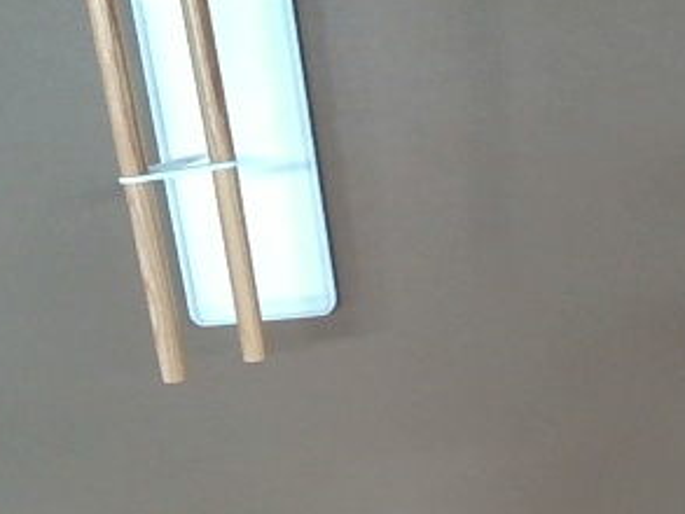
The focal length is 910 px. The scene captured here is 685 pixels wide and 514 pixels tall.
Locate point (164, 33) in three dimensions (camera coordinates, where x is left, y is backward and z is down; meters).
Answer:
(0.115, -0.638, -0.148)

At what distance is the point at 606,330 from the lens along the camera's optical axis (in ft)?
2.030

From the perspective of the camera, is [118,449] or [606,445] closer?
[606,445]

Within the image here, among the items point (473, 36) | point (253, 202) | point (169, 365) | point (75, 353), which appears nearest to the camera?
point (169, 365)

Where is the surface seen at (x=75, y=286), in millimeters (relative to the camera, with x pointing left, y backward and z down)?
(189, -694, 22)

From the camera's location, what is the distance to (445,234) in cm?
63.0

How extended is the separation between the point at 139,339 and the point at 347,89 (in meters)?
0.239

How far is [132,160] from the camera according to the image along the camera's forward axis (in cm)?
52.6

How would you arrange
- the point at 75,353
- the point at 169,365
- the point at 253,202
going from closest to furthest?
the point at 169,365 < the point at 253,202 < the point at 75,353

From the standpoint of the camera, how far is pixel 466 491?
66.3 centimetres

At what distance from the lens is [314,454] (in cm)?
68.2

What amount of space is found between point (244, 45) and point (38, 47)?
145 mm

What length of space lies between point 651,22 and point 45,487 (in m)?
0.562

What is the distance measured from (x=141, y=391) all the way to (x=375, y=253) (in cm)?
20.7

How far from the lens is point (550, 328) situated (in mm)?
627

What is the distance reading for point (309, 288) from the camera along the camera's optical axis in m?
0.652

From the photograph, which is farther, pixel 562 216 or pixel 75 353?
pixel 75 353

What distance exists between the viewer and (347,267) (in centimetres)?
64.9

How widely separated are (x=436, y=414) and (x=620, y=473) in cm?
14.2

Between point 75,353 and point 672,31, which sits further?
point 75,353

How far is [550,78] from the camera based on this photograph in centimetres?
59.5

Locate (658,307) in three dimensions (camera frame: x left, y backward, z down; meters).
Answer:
(-0.220, -0.608, 0.035)

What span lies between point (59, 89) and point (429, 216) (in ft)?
0.881
